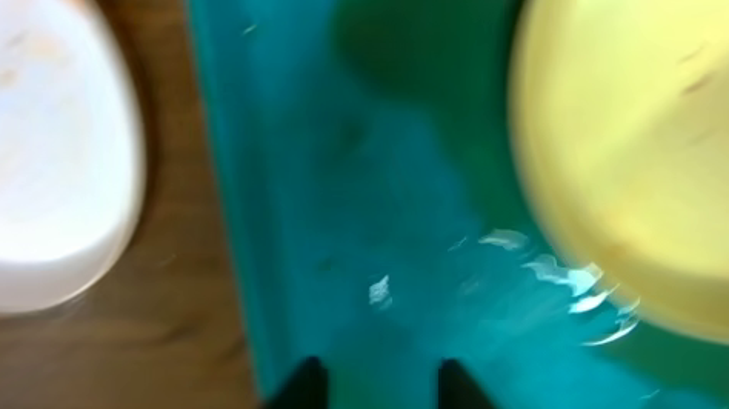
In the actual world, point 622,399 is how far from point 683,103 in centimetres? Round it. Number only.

13

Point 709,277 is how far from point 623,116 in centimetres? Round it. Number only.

8

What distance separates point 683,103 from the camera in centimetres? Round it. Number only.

16

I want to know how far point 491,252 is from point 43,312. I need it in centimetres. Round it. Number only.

23

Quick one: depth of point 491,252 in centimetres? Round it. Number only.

20

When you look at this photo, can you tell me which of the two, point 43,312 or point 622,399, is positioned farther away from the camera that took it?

point 43,312

